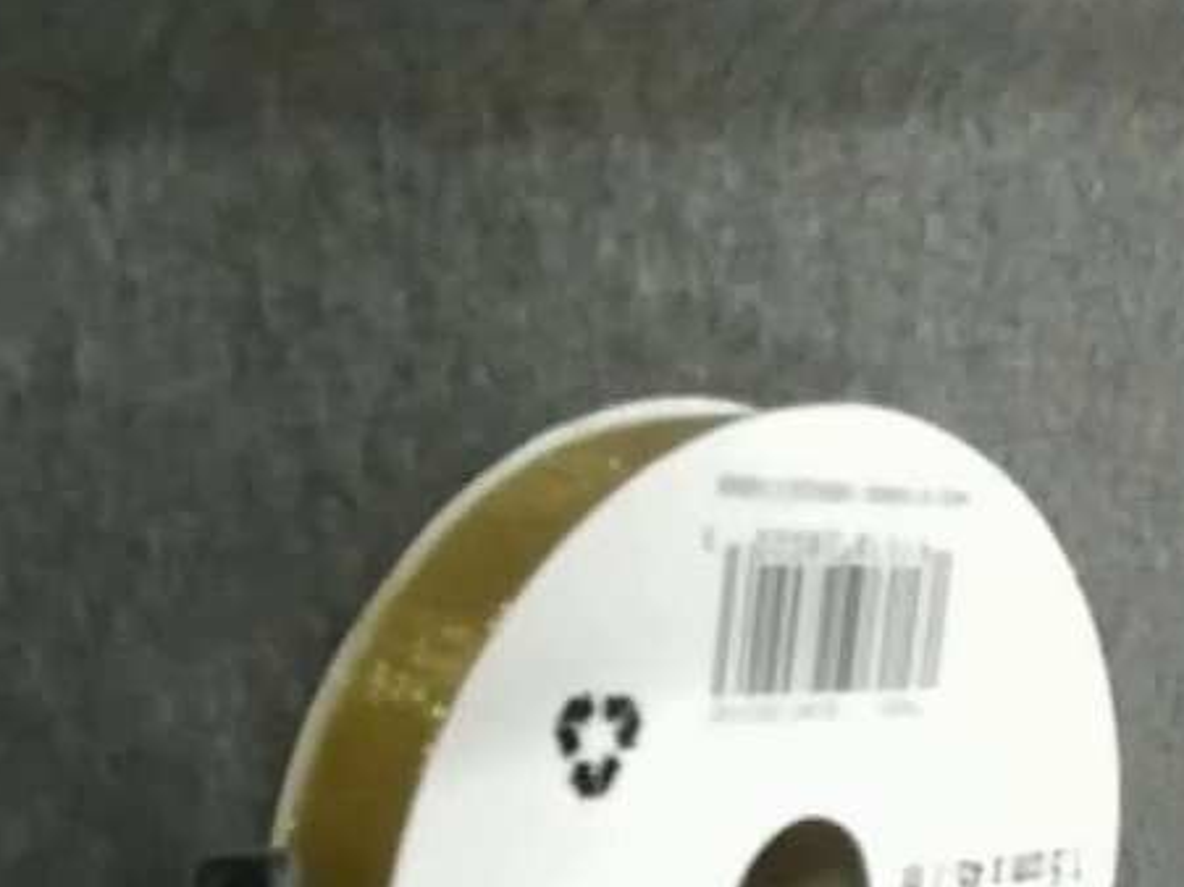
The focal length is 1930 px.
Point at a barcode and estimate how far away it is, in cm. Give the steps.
Position in the image: (830, 599)
Endpoints: (832, 534), (832, 694)
Apparent size = 694 - 534 = 160 px
True size ~ 1.6 cm
Distance = focal length * true size / apparent size = 1930 * 1.6 / 160 = 19.3 cm
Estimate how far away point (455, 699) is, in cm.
16.1
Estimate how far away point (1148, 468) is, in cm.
25.0
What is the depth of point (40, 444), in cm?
15.5
